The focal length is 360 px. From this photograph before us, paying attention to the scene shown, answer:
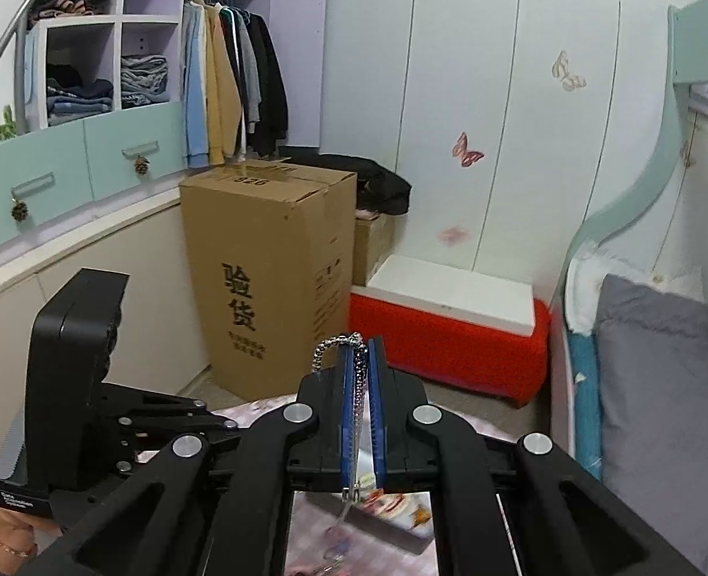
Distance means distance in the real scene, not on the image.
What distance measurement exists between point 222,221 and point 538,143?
110.7 centimetres

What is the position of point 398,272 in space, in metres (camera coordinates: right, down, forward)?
(0.178, -0.062, 1.417)

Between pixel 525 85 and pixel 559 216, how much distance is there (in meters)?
0.51

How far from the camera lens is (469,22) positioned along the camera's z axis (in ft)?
3.21

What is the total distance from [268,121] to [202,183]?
1.636 feet

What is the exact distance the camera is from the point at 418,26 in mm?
1053

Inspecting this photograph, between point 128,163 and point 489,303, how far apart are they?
129.3 centimetres

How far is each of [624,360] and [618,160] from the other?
0.73 meters

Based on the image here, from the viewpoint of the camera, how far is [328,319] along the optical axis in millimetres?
1111

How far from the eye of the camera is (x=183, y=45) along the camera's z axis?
2.808 feet

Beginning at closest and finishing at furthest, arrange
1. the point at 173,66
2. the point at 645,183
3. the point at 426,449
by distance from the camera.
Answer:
1. the point at 426,449
2. the point at 173,66
3. the point at 645,183

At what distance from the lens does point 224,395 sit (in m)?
1.30

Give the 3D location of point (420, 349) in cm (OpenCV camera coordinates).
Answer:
(24.1, 22.7, 128.6)

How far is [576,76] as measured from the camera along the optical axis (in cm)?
91.9

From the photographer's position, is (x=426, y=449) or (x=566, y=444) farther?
(x=566, y=444)

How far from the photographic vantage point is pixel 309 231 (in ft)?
2.84

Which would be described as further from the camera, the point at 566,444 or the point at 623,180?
the point at 623,180

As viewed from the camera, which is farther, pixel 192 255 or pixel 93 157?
pixel 192 255

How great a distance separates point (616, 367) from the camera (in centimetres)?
78.5

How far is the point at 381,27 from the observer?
3.619 feet

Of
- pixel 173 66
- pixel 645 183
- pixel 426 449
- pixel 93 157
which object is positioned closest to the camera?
pixel 426 449

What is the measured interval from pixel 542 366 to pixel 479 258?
52.2cm

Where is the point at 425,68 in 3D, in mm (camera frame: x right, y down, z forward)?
(268, -810, 1134)
